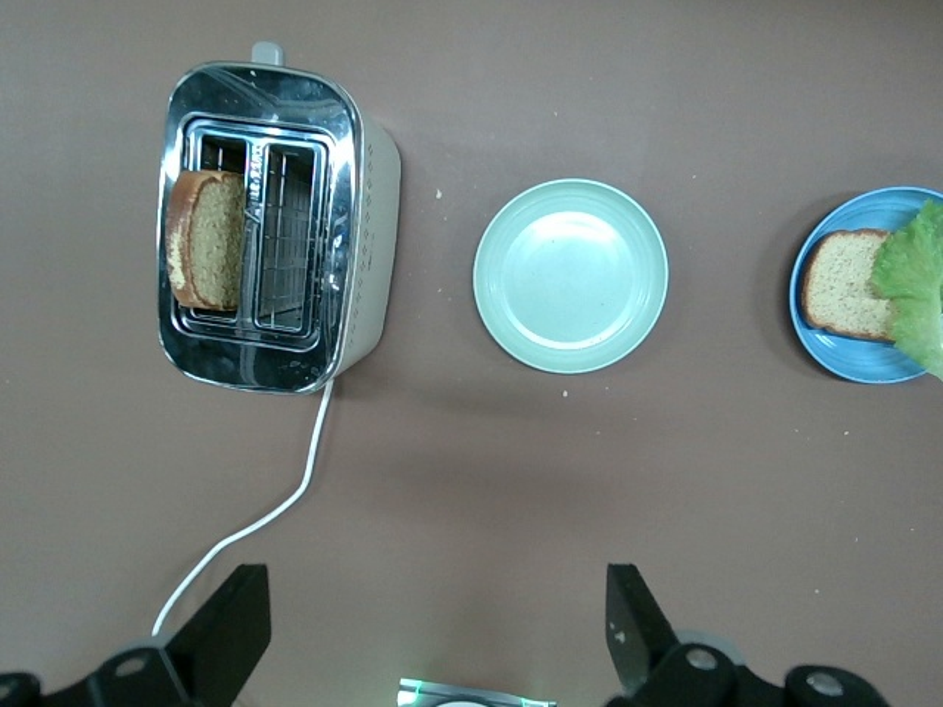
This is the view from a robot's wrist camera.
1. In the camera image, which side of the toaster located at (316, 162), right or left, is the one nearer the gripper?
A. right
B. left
A
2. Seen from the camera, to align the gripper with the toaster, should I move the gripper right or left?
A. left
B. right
A
